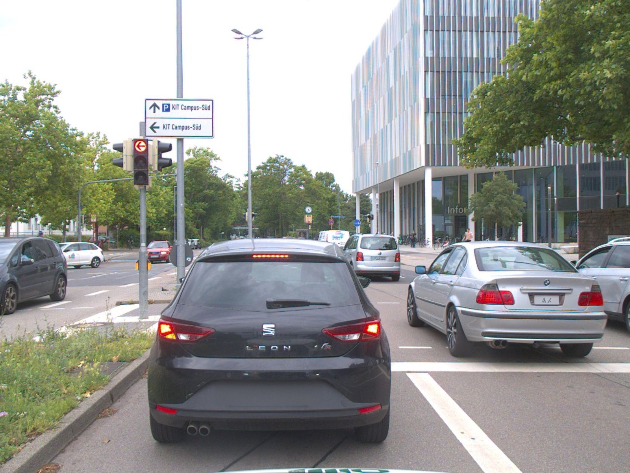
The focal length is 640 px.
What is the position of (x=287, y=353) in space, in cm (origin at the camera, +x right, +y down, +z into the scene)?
(-17, 71, 403)

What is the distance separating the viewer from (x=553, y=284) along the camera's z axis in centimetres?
661

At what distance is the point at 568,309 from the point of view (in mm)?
6609

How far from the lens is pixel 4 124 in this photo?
143ft

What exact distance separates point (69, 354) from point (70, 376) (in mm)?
627

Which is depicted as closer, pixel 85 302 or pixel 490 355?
pixel 490 355

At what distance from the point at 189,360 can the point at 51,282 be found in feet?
42.9

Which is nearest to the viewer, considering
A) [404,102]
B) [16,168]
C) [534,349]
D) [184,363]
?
[184,363]

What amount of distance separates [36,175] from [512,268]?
3974 centimetres

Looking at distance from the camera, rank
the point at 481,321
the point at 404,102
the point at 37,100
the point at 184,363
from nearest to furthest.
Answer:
the point at 184,363, the point at 481,321, the point at 37,100, the point at 404,102

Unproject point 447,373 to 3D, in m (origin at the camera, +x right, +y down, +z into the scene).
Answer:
(1.45, 1.42, 6.99)

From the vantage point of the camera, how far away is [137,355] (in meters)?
7.12

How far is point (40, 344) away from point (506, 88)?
17.6m

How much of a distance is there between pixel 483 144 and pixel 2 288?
16179 mm

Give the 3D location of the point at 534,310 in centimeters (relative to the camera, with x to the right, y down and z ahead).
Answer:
(226, 72, 657)

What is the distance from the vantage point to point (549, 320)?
660 centimetres

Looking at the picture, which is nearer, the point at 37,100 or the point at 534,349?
the point at 534,349

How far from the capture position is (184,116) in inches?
626

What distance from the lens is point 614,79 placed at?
15.8m

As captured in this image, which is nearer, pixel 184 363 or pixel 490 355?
pixel 184 363

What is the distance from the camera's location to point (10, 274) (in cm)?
1358

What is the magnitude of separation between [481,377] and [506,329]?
0.64 m

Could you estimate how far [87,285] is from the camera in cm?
2210
